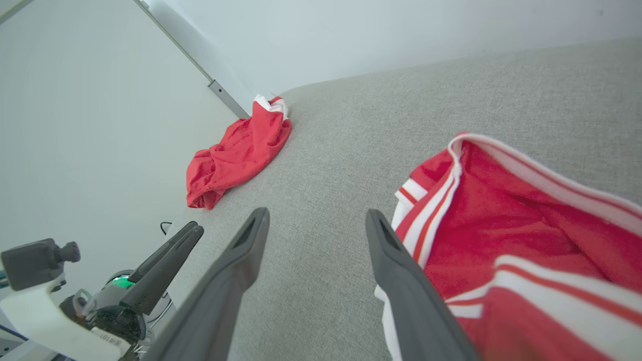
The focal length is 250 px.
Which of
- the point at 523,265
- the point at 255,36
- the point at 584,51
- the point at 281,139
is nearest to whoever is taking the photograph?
the point at 523,265

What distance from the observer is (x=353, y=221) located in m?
0.240

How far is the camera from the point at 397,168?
9.78 inches

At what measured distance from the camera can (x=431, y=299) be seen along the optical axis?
65 millimetres

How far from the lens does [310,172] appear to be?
0.314 meters

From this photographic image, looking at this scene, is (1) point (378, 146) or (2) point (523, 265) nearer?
(2) point (523, 265)

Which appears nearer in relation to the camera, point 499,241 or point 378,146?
point 499,241

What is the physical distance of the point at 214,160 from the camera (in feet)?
1.313

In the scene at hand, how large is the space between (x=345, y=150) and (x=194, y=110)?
98.0cm

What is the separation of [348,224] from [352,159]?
83mm

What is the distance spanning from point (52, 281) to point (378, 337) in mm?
251

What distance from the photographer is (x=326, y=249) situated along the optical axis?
238 millimetres

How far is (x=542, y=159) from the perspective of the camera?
0.602 ft

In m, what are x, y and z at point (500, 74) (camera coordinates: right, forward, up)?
(0.198, 0.263, 0.114)

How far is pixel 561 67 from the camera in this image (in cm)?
23.1

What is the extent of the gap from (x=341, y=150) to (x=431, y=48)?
1.449 ft

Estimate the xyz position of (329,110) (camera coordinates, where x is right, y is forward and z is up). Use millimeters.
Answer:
(15, 387, 108)

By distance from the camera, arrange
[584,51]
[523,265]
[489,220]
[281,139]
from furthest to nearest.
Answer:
[281,139], [584,51], [489,220], [523,265]

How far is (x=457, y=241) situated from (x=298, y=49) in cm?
80.6

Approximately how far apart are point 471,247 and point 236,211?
0.297 metres

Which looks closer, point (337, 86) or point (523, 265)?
point (523, 265)

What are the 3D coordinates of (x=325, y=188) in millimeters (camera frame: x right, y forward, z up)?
(6, 284, -12)

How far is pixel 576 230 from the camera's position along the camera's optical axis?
0.139m
